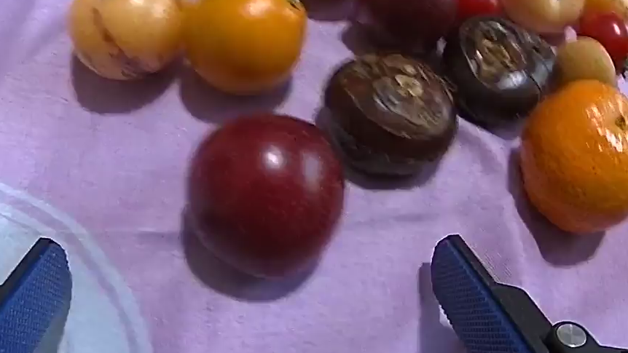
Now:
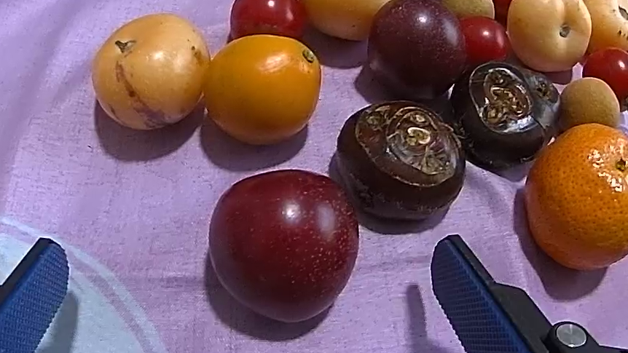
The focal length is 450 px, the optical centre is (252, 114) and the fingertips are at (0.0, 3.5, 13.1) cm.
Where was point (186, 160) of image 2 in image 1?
[165, 111]
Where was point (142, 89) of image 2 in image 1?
[118, 33]
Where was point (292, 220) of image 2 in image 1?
[275, 167]
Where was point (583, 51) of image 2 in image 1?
[577, 13]
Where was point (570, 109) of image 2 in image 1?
[565, 68]
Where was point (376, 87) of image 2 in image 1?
[363, 41]
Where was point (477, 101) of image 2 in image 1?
[469, 55]
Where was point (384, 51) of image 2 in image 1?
[372, 2]
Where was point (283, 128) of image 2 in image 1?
[265, 77]
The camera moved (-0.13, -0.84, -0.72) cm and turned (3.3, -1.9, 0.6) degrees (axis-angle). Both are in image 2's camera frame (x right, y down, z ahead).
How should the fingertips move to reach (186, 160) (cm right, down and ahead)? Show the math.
Match in image 1: (165, 111)
Lens distortion: small
Without the rotation = (165, 111) rotated by (-3.3, 1.9, -0.6) degrees = (180, 138)
Disparity in y = 138 - 160 = -22 px
Pixels from centre = 138 - 114 = 24 px
Depth = (focal length * move down - pixels from centre * move ahead) / disparity = (450 * (-0.84) - 24 * (-0.72)) / (-22) = (-378 - (-17.28)) / (-22) = -360.72 / (-22) = 16.4 cm
Right of the camera = (x - centre x) * depth / focal length = (186 - 252) * 16.4 / 450 = -2.4 cm
Down from the camera = (y - centre y) * depth / focal length = (160 - 114) * 16.4 / 450 = 1.7 cm
From the fingertips = (right, down, depth) - fingertips = (-2.4, 1.7, 16.4) - (0.0, 3.5, 13.1) = (-2.4, -1.8, 3.3) cm
Would closing now pinch that exact spot? no
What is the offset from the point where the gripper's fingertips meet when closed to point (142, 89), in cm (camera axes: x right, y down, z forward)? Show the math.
Match in image 1: (118, 33)
Lens distortion: too large to triangulate
Depth by eye ≈ 14.2 cm
Right of the camera = (x - centre x) * depth / focal length = (142 - 252) * 14.2 / 450 = -3.5 cm
Down from the camera = (y - centre y) * depth / focal length = (89 - 114) * 14.2 / 450 = -0.8 cm
From the fingertips = (right, down, depth) - fingertips = (-3.5, -0.8, 14.2) - (0.0, 3.5, 13.1) = (-3.5, -4.3, 1.1) cm
Would closing now pinch that exact spot? no
